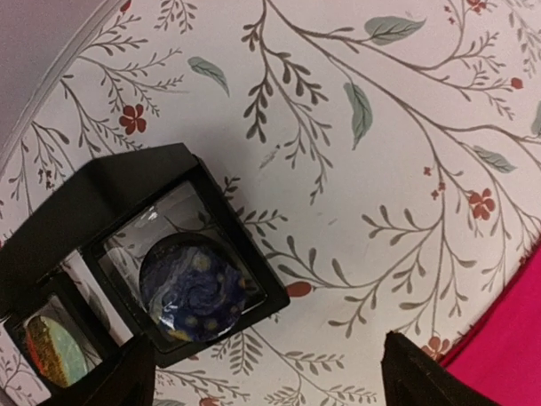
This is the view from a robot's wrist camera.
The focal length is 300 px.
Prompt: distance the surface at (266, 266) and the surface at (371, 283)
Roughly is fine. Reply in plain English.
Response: The real-world distance between the surface at (266, 266) and the surface at (371, 283) is approximately 46 millimeters.

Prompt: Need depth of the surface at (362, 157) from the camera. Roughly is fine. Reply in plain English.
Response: Relative to the camera, the surface at (362, 157) sits at a depth of 118 millimeters.

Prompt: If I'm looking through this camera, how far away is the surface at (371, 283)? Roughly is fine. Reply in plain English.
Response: Looking through the camera, the surface at (371, 283) is about 122 millimeters away.

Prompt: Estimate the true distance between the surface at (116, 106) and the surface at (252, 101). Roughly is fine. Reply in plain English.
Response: The vector from the surface at (116, 106) to the surface at (252, 101) has a length of 62 millimeters.

